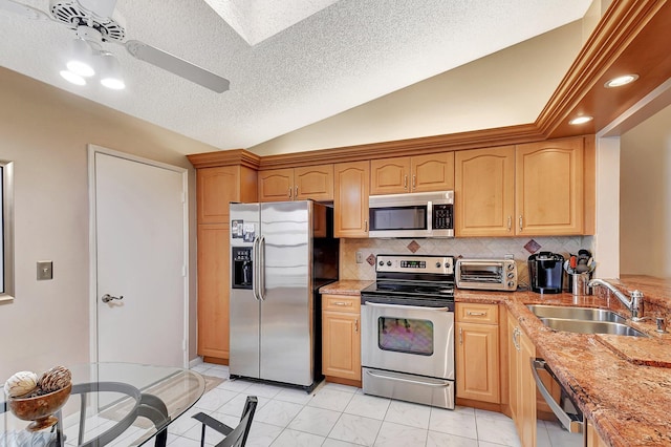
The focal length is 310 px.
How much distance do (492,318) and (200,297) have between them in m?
2.82

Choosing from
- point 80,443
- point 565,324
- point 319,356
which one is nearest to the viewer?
point 80,443

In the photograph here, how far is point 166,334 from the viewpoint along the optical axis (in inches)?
119

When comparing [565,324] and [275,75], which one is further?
[275,75]

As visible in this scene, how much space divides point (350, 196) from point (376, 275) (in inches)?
33.2

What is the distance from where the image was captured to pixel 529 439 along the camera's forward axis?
5.56ft

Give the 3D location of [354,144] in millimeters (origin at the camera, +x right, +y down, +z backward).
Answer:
(216, -880, -3492)

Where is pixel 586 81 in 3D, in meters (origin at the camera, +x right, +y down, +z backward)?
(1.34, -0.76, -1.68)

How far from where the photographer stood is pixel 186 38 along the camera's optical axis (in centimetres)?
197

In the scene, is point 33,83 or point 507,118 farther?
point 507,118

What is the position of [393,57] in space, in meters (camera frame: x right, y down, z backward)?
(0.50, -1.44, -2.71)

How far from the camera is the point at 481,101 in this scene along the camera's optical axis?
10.0ft

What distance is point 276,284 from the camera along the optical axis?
287cm

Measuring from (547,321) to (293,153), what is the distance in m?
2.55

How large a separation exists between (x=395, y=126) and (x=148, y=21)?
2.32m

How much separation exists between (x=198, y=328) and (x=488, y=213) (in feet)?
10.2

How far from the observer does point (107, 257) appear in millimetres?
2502

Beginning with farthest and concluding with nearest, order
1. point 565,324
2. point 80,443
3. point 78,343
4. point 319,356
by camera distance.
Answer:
1. point 319,356
2. point 78,343
3. point 565,324
4. point 80,443

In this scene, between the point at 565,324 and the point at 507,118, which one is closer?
the point at 565,324

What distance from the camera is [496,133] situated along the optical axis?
2.61m

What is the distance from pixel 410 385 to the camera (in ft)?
8.37

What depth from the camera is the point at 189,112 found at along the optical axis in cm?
285

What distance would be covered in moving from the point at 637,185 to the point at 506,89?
134 cm
